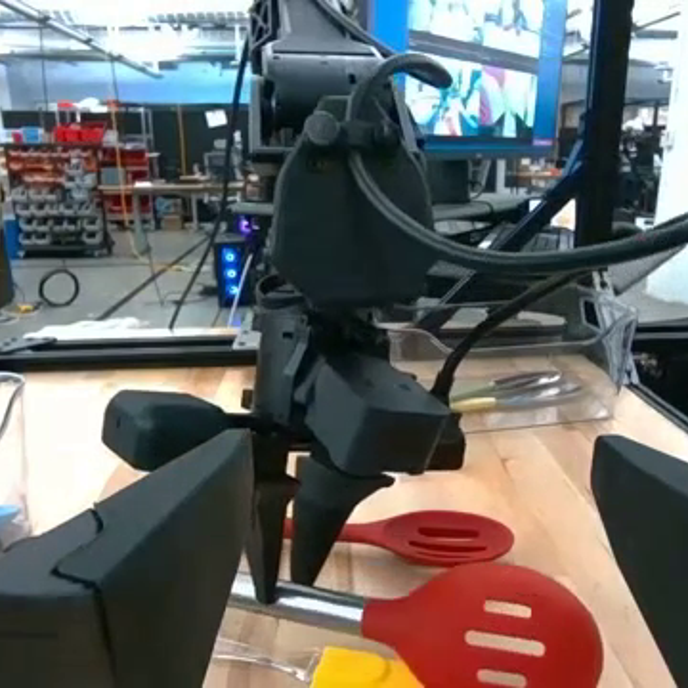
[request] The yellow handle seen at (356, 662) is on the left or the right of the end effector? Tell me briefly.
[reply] Hmm, left.
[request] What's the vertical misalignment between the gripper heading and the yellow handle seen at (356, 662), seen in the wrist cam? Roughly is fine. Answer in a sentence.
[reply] Moving 0.19 m down aligns it.
